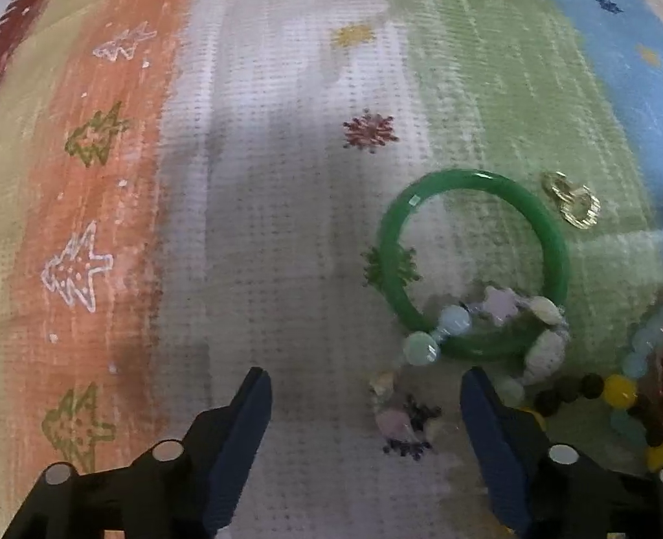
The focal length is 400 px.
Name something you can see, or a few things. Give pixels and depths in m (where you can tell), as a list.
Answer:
- striped woven cloth (294,240): 0.146 m
- smooth glossy green bangle (475,260)

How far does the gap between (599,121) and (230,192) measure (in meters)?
0.179

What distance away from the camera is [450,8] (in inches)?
7.14

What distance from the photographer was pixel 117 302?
14.2cm

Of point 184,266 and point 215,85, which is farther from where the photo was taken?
point 215,85

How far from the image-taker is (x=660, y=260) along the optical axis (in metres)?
0.135

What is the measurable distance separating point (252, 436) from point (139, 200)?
0.111 metres

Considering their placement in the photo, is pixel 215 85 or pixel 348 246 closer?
pixel 348 246

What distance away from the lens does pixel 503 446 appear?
0.077 m

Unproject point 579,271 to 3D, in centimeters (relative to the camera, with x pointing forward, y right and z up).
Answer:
(13.7, 9.9, 0.0)

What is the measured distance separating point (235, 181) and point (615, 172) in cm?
17.1

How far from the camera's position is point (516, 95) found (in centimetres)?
16.2

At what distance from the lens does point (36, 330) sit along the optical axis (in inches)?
5.52

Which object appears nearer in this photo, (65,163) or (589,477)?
(589,477)

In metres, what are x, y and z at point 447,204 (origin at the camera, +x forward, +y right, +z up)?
(0.148, 0.045, 0.025)

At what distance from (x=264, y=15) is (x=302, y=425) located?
0.201m

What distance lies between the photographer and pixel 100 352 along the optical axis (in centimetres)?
13.6

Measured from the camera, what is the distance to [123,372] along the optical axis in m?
0.133
